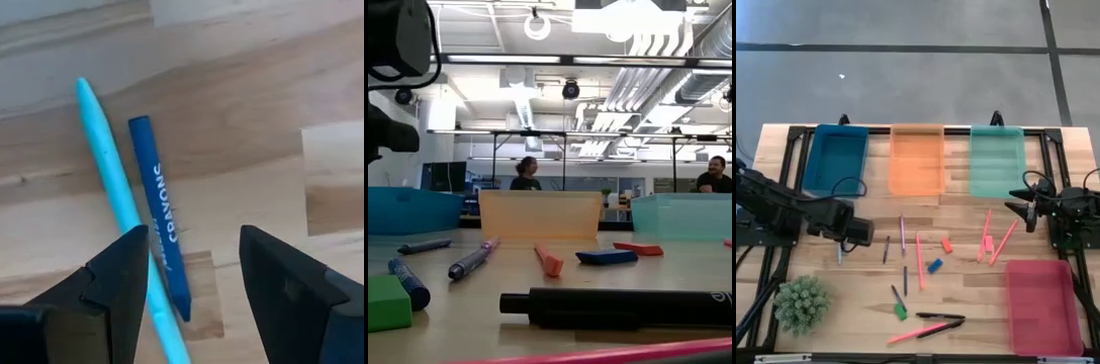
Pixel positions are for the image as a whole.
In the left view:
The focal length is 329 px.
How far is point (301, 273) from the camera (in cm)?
7.2
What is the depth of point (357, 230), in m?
0.13
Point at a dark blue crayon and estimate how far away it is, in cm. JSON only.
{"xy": [159, 226], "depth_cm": 13.3}
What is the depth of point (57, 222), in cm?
14.0
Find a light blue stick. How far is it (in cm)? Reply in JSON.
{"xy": [114, 192], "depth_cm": 13.1}
